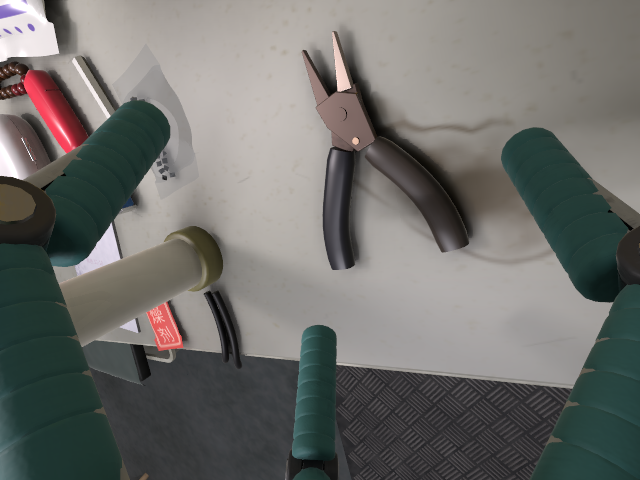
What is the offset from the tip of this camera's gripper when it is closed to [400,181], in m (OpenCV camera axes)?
(0.033, -0.020, 0.056)

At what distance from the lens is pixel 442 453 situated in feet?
3.830

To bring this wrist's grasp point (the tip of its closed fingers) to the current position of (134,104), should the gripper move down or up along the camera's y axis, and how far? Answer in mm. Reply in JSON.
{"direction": "up", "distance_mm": 27}

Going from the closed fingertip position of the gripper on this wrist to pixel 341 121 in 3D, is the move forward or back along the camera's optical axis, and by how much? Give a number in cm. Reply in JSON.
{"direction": "forward", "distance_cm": 6.2}

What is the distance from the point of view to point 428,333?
214 mm

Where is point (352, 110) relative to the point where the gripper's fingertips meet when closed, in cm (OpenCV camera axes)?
(1.2, -5.2, 5.8)

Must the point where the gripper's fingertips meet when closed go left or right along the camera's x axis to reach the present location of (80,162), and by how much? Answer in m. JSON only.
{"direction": "left", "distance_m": 0.049}

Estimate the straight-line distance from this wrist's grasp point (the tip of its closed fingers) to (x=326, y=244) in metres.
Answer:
0.087

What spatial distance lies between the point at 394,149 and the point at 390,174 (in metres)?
0.011

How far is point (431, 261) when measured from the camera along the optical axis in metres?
0.201

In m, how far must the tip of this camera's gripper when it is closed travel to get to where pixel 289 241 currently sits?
0.113

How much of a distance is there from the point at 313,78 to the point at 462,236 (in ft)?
0.325

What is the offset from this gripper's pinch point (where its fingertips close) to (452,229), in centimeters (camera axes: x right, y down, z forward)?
(5.4, 0.2, 5.1)

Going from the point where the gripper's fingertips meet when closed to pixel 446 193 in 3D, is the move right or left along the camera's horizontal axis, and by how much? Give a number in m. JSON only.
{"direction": "right", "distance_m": 0.053}

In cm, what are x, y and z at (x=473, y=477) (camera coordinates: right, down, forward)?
(41.8, 64.6, 113.7)

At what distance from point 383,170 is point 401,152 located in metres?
0.011

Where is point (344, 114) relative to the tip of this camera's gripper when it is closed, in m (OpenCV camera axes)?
(0.008, -0.051, 0.060)

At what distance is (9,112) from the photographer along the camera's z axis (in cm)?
34.9

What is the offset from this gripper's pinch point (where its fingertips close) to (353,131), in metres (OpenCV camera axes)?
(0.012, -0.043, 0.061)

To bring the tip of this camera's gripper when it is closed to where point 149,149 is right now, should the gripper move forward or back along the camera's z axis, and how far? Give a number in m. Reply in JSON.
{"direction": "back", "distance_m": 0.032}
